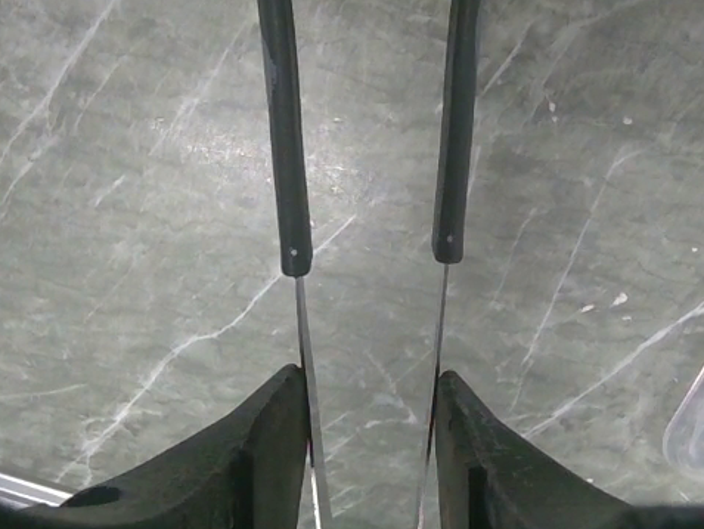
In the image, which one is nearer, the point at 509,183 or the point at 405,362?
the point at 509,183

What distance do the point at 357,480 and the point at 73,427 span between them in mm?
140

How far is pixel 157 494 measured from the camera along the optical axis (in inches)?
2.99

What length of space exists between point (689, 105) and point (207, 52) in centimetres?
16.4

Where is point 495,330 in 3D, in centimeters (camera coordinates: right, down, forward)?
(6.0, 2.7, 26.0)

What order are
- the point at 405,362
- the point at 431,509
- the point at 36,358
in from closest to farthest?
the point at 405,362, the point at 36,358, the point at 431,509

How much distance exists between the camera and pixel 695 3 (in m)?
0.197

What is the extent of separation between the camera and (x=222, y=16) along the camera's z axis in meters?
0.216

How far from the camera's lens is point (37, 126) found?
0.241 meters

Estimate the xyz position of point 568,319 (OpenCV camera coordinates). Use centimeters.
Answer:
(8.9, 2.3, 25.4)

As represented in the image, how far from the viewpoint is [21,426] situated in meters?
0.315

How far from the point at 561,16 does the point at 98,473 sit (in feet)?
0.971

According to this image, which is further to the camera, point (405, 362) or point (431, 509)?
point (431, 509)

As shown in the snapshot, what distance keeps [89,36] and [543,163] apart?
0.528 ft

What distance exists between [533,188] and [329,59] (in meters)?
0.085

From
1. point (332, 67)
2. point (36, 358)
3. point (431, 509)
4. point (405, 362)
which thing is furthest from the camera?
point (431, 509)

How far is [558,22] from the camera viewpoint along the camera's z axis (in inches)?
8.04

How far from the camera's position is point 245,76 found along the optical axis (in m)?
0.224

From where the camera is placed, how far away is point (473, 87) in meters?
0.212

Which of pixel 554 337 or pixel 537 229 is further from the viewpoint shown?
pixel 554 337

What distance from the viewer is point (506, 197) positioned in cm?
23.3

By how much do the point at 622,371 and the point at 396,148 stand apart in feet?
0.447

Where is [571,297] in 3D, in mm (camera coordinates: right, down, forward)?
(88, 13, 249)
